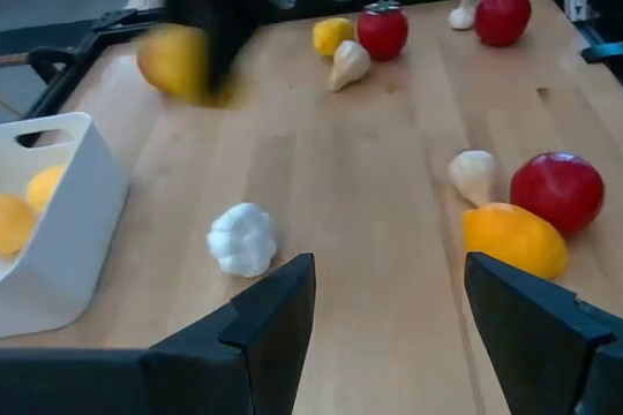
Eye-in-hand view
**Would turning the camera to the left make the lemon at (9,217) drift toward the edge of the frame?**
No

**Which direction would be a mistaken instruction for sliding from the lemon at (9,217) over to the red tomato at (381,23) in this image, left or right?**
Left

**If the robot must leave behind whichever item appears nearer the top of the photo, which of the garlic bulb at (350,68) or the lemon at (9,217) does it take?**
The lemon

